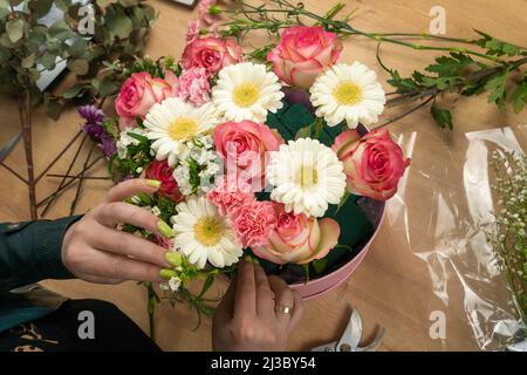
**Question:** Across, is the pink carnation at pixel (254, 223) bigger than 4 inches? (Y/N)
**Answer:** N

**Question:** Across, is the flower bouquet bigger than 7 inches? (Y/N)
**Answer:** Y

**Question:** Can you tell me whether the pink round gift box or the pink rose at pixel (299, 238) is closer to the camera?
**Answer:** That's the pink rose.

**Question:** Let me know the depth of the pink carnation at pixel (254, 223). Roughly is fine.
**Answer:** About 30 inches from the camera.

